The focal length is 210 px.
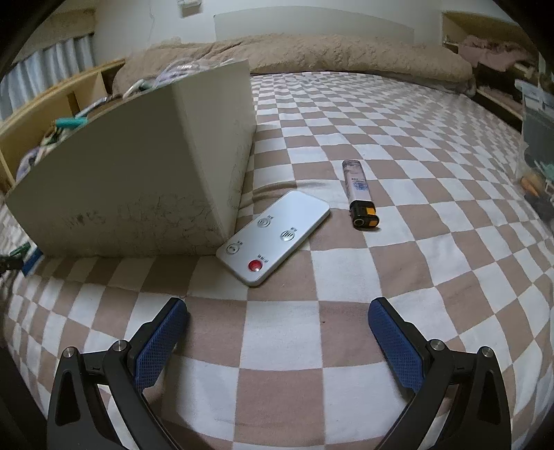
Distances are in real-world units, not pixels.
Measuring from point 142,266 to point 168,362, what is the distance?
8.3 centimetres

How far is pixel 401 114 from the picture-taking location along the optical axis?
0.328m

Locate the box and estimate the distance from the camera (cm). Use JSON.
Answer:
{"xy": [139, 173], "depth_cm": 9.3}

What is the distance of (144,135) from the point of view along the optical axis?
7.8 centimetres

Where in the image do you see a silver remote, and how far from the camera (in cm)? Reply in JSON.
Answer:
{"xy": [274, 237], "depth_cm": 13.9}

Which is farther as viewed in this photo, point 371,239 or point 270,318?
point 371,239

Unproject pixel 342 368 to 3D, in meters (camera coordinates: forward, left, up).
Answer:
(0.083, -0.029, -0.061)

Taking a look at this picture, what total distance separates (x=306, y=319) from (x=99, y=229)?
0.539 feet

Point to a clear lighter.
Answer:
(360, 194)

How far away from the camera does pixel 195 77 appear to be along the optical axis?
7.7cm

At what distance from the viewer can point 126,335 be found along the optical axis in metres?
0.098

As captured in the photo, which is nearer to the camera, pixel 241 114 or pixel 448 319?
pixel 448 319

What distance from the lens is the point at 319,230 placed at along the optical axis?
146 millimetres

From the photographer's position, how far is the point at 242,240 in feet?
0.460

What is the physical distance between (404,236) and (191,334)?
15.1cm

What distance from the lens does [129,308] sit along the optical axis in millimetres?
112

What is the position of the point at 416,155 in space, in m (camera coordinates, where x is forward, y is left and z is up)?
(0.215, -0.173, 0.105)

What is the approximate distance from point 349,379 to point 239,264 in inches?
3.49

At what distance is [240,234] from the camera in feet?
0.471

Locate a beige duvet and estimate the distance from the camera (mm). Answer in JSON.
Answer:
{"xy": [312, 55], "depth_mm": 632}
